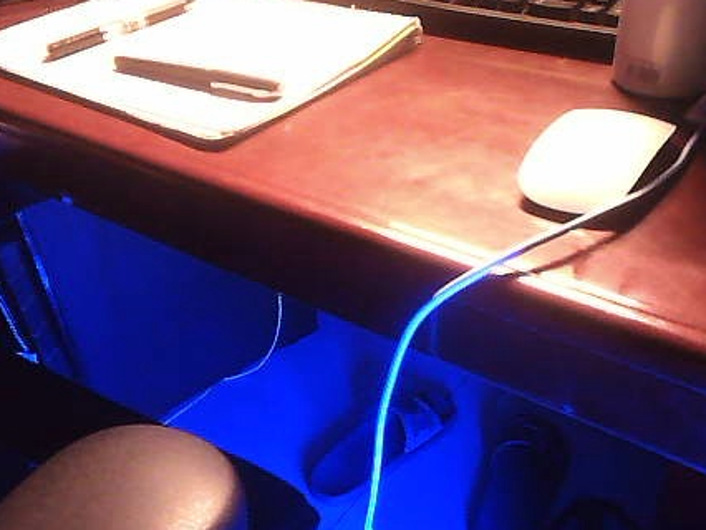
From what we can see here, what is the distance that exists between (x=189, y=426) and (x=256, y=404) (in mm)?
121

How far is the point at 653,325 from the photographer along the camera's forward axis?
29.8cm

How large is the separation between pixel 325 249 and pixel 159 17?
0.356m

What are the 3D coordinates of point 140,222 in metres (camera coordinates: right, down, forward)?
(-0.135, -0.027, 0.484)

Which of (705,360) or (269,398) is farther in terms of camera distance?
(269,398)

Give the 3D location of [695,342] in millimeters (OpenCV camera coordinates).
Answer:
(133, 30, 289)

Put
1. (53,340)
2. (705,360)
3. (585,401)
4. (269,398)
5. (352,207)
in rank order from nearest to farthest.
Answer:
(705,360) < (585,401) < (352,207) < (53,340) < (269,398)

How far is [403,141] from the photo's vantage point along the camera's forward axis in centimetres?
44.9

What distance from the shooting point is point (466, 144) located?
1.440ft

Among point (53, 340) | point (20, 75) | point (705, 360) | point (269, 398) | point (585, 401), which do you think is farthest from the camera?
point (269, 398)

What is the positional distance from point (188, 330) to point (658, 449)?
1.088m

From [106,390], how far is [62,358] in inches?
3.77

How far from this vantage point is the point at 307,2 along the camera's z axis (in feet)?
2.137

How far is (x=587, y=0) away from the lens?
0.550 m

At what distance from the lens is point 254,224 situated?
16.41 inches

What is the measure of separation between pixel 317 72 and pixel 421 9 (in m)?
0.127

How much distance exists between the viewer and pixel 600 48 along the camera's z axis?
525 millimetres

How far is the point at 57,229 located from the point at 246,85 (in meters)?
0.686

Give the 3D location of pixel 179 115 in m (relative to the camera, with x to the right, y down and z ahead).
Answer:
(-0.110, -0.095, 0.486)

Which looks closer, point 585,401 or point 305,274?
point 585,401

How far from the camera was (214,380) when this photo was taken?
1.412 metres

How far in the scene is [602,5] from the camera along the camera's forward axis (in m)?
0.539
